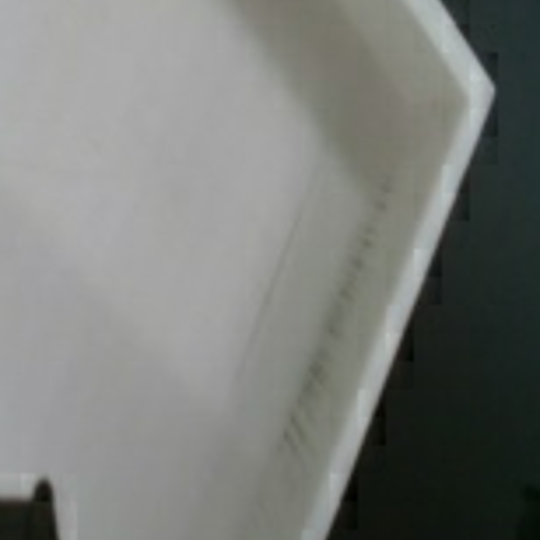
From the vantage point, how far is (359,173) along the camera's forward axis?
0.138m

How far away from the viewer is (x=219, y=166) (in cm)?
13.2

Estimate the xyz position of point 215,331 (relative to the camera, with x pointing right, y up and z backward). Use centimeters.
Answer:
(-1.3, -0.8, -13.5)

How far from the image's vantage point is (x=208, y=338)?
13.5cm

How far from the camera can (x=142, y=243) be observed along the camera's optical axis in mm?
129

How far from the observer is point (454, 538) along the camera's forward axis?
0.156 m

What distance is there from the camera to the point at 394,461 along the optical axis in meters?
0.149

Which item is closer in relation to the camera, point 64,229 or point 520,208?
point 64,229

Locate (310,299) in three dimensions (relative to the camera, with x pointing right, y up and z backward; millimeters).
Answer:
(10, -4, -139)

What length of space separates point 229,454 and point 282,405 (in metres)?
0.015

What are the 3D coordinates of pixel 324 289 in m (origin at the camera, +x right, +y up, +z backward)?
(0.014, -0.003, -0.138)

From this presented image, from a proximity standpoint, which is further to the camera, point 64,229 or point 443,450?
point 443,450

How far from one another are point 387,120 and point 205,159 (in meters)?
0.045

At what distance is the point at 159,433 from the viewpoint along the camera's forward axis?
133mm

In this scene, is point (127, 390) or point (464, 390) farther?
point (464, 390)

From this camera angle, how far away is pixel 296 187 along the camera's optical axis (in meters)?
0.137

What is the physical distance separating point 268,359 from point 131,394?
33 mm

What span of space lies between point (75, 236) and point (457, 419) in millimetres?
103

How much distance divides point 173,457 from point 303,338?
3.6 cm

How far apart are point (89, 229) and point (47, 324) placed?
1.5 cm

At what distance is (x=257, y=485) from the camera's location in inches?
5.41
